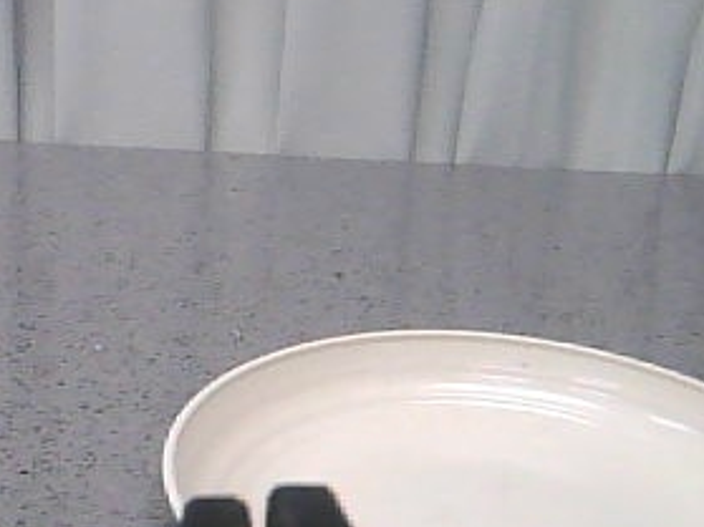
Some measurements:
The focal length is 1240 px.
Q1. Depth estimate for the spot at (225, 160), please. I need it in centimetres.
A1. 76.1 centimetres

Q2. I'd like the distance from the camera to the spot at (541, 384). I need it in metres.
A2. 0.436 metres

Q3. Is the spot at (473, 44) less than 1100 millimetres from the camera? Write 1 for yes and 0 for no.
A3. 1

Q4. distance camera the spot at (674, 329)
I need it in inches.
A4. 21.4 inches

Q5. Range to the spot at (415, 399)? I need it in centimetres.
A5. 42.7 centimetres

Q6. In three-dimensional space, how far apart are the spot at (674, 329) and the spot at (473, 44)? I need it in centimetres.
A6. 28.2 centimetres

